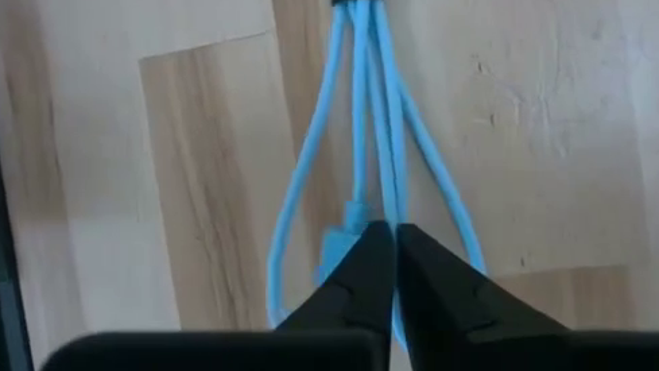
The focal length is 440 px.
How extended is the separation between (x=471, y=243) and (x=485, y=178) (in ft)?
0.059

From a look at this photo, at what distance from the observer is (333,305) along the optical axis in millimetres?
66

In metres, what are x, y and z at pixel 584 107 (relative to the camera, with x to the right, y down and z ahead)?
(0.065, -0.020, 0.108)

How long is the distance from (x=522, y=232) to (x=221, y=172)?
0.090m

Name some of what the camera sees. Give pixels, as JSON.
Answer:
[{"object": "cable", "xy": [383, 134]}]

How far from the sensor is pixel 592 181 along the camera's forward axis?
109 mm

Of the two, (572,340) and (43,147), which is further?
(43,147)

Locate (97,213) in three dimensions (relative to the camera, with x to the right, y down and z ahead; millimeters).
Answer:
(-78, 9, 154)

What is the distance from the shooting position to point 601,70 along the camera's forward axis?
0.106 m

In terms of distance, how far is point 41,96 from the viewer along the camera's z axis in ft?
0.510

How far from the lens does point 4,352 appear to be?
0.164 m

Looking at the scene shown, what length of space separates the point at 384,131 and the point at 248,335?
89 mm

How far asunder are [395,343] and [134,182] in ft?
0.320

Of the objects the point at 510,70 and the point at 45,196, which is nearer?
the point at 510,70

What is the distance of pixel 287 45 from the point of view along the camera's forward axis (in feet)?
0.422

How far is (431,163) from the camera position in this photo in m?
0.119

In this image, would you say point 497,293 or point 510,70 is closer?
point 497,293

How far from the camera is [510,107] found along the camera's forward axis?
0.113 m
